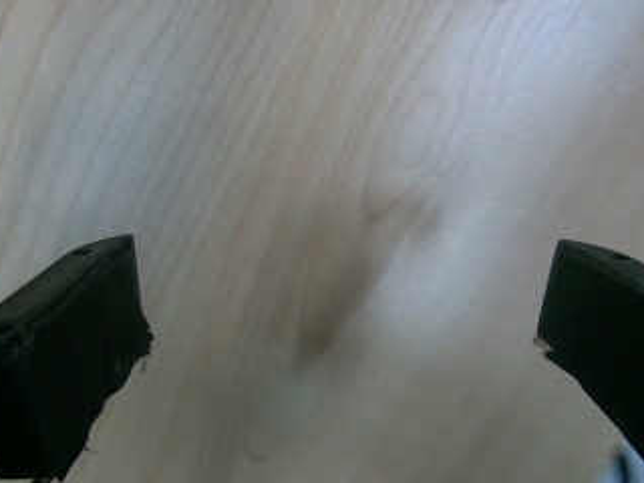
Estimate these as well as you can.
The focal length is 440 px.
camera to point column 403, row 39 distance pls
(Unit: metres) Roughly 0.137 m from the viewpoint.
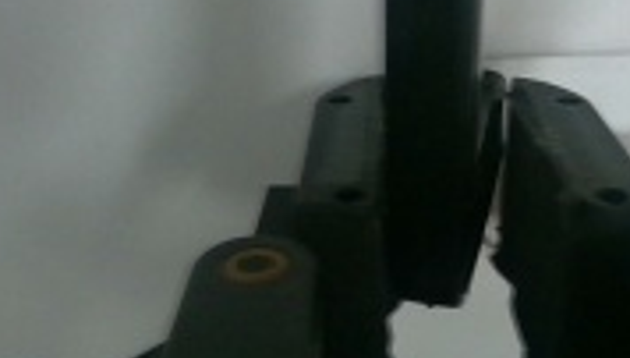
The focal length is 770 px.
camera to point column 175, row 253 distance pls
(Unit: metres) Roughly 0.125 m from the viewpoint.
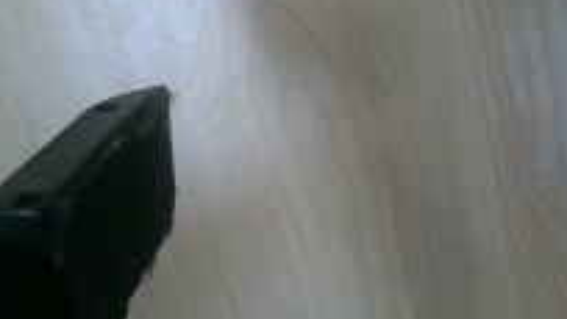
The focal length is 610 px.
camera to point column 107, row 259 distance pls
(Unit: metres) Roughly 0.080 m from the viewpoint.
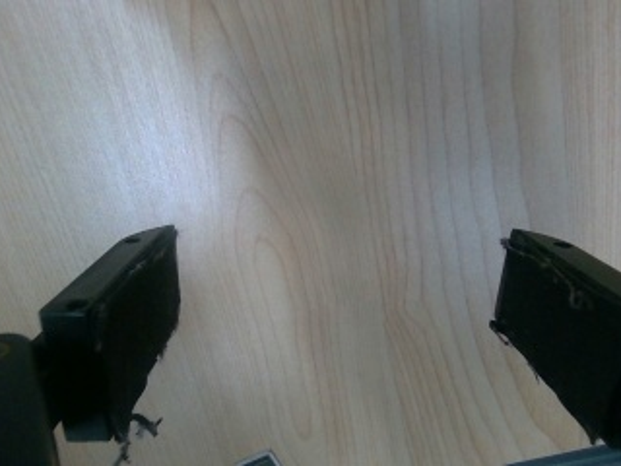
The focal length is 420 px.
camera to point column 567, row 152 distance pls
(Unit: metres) Roughly 0.177 m from the viewpoint.
